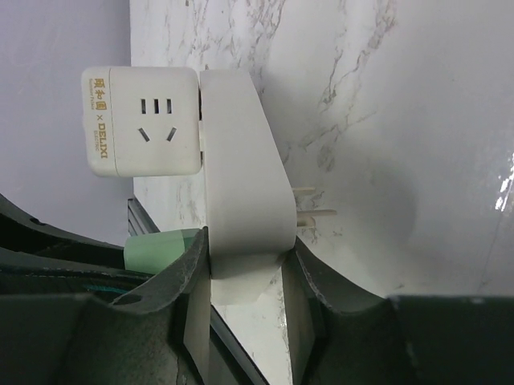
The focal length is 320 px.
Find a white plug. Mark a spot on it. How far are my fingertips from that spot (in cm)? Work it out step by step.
Where the fingertips would meet: at (251, 237), depth ~ 14.9 cm
White plug: at (141, 110), depth ~ 16.1 cm
Ahead = object depth - fingertip depth = 16.1 - 14.9 = 1.2 cm
Right of the fingertips ~ -5.7 cm
Down from the fingertips ~ -6.3 cm
Distance = sqrt(ahead**2 + right**2 + down**2) = sqrt(1.2**2 + (-5.7)**2 + (-6.3)**2) = 8.6 cm
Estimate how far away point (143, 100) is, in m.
0.16
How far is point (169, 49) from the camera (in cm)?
35.7
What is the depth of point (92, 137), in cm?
15.9
